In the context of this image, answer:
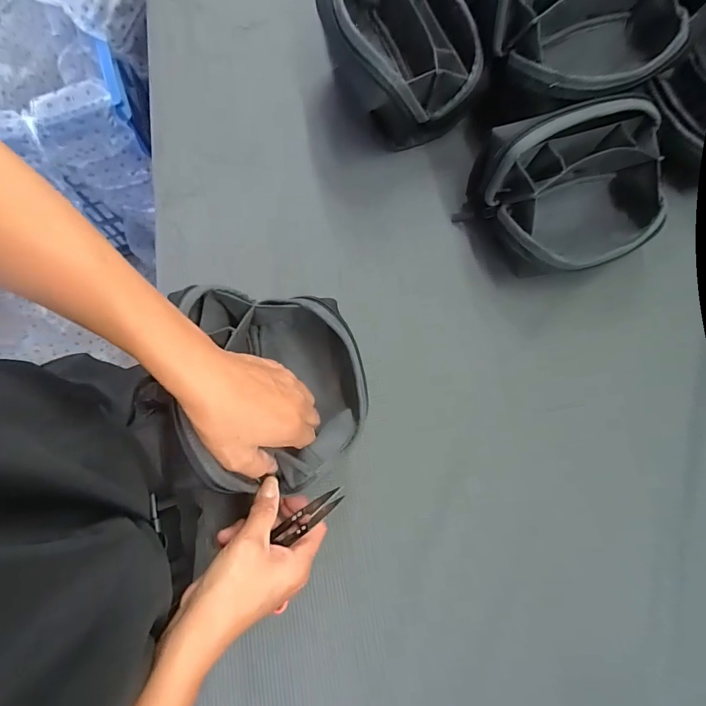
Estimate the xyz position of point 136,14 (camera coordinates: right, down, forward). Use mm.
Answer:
(-521, -812, 984)

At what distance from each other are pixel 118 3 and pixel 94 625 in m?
1.308

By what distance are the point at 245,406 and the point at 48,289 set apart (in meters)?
0.127

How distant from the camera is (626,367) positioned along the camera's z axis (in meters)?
0.419

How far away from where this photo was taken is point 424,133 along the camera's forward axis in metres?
0.463

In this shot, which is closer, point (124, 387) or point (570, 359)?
point (124, 387)

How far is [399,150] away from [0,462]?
464 mm

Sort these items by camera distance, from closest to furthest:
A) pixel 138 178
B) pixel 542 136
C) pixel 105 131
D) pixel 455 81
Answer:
pixel 542 136
pixel 455 81
pixel 105 131
pixel 138 178

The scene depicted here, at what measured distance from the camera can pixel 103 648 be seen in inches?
7.41

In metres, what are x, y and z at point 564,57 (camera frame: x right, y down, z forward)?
(0.220, -0.308, 0.427)

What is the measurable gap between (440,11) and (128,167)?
2.845 ft

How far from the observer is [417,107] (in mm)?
414

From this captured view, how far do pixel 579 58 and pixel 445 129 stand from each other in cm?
15.0

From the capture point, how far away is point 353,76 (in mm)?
395

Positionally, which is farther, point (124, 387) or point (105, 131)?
point (105, 131)

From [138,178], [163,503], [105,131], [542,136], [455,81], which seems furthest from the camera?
[138,178]

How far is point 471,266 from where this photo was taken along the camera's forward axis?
453 millimetres

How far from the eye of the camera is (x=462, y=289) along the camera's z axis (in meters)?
0.459

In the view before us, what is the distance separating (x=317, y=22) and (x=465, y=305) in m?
0.411

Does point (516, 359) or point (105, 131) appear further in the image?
point (105, 131)

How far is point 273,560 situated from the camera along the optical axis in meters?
0.281

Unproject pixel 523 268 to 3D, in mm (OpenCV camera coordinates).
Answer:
(169, -83, 406)

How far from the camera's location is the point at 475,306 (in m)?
0.455
